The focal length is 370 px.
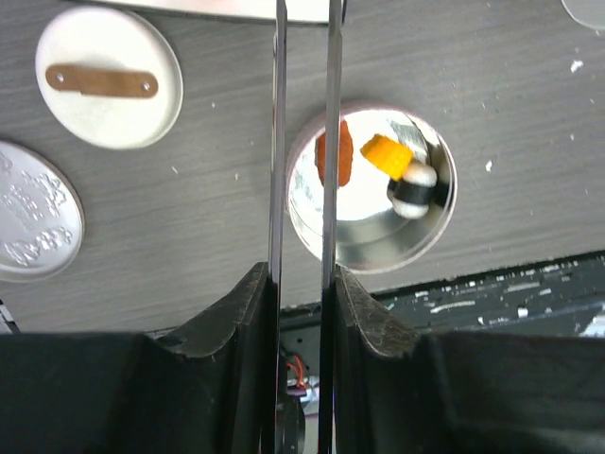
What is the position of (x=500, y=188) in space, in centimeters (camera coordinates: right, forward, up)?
(19.4, 36.1, 3.9)

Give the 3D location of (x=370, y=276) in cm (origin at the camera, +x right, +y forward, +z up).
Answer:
(7.1, 39.2, -5.1)

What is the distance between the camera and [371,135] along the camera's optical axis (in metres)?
0.333

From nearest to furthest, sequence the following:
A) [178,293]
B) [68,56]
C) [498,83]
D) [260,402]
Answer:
[260,402] < [68,56] < [498,83] < [178,293]

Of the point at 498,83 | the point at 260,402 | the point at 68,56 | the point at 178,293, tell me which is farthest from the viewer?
the point at 178,293

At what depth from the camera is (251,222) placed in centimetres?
36.3

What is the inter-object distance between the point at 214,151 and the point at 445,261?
0.259 m

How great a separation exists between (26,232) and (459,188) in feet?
1.379

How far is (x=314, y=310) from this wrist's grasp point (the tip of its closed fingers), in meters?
0.269

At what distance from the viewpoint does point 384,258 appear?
335 mm

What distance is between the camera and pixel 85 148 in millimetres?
327

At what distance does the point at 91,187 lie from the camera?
342mm

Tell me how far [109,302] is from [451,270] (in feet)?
1.197

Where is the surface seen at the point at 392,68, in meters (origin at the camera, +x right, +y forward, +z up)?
(0.076, 0.314, 0.136)

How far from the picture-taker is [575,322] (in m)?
0.425

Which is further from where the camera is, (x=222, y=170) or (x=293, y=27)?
(x=222, y=170)

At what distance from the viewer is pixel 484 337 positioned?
0.118ft

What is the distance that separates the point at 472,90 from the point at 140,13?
0.923 feet

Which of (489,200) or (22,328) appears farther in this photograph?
(22,328)

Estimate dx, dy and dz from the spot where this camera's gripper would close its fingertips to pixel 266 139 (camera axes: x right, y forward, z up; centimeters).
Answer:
(-3.1, 18.3, 9.7)

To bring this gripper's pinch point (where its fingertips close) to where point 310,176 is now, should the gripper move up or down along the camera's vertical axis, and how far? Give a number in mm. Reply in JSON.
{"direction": "up", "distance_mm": 65}

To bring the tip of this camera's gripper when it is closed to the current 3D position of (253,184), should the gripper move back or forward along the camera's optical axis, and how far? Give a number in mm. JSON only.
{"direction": "forward", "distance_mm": 199}

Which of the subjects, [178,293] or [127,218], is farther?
[178,293]

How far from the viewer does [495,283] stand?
40.3cm

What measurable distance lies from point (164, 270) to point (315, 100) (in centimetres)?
22.3

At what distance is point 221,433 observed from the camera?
6.0 centimetres

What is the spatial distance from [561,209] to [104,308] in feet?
1.594
